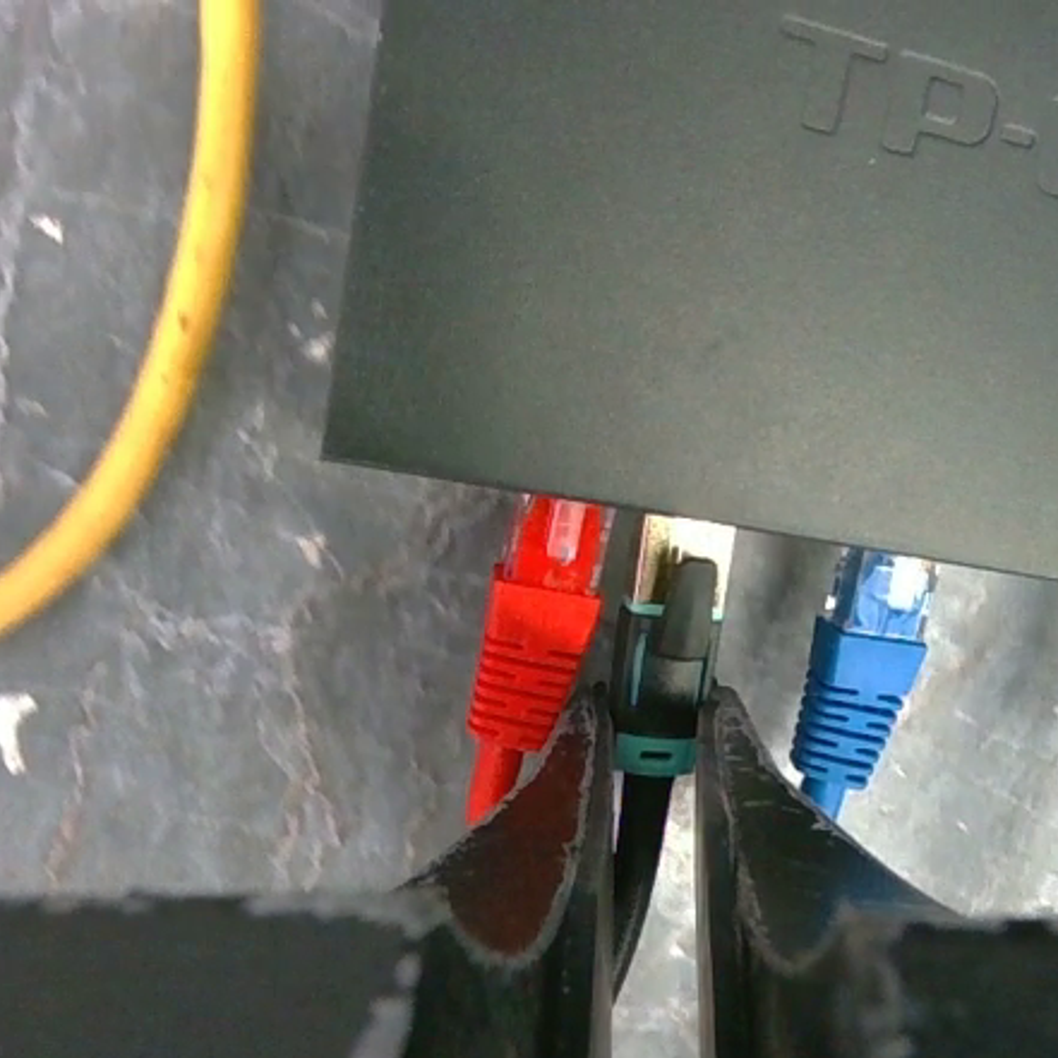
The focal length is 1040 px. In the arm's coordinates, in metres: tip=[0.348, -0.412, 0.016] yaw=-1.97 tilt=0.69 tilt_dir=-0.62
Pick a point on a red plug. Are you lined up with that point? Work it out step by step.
Red plug: at (548, 574)
Spot straight below the gripper: (654, 697)
Gap right in the picture ≈ -0.016 m
Gap up in the picture ≈ 0.023 m
Picture right, in the arm's axes = (cos(yaw), sin(yaw)) = (cos(-1.97), sin(-1.97)) = (-0.389, -0.921)
Picture up, in the arm's axes = (-sin(yaw), cos(yaw)) = (0.921, -0.389)
Move = gap right × picture right + gap up × picture up = -0.016 × (-0.389, -0.921) + 0.023 × (0.921, -0.389) = (0.027, 0.006) m
Goal = tip + move = (0.348, -0.412) + (0.027, 0.006) = (0.375, -0.406) m
Distance to move = √(0.027² + 0.006²) = 0.028 m
Lined up (within 0.02 m)? 0.028 ≥ 0.02, so no
